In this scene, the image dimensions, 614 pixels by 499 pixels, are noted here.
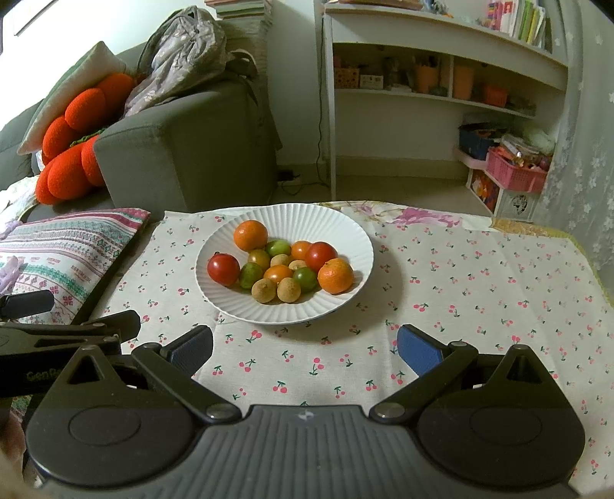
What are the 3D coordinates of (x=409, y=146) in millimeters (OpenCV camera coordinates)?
(501, -553, 1239)

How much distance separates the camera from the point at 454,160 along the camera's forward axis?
1.248 meters

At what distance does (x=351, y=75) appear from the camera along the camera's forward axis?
2.976 ft

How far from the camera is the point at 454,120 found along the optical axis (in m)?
1.116

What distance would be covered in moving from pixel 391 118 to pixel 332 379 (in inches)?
48.57

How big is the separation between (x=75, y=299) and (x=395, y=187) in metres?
1.274

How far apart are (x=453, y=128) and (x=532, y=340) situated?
1.238 meters

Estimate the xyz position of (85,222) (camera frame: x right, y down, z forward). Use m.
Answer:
(-0.400, -0.071, 0.404)

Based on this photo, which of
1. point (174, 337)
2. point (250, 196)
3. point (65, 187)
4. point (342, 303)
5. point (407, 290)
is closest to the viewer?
point (342, 303)

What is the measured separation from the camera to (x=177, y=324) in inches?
12.53

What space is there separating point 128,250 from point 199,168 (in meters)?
0.203

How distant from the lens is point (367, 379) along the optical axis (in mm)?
255

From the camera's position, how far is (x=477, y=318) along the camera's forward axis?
29.5 centimetres

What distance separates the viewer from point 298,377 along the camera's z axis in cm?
26.3

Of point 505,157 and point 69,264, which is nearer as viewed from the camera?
point 69,264

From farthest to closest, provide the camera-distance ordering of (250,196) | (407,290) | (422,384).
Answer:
(250,196) > (407,290) > (422,384)

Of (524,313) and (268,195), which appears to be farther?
(268,195)

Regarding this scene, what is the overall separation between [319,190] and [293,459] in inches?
49.18

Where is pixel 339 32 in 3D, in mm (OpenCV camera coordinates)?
(96, -657, 622)

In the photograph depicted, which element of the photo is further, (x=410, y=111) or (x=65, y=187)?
(x=410, y=111)

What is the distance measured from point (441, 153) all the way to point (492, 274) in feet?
3.705

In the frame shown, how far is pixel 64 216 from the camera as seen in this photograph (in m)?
0.460

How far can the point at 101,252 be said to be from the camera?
37.2 cm
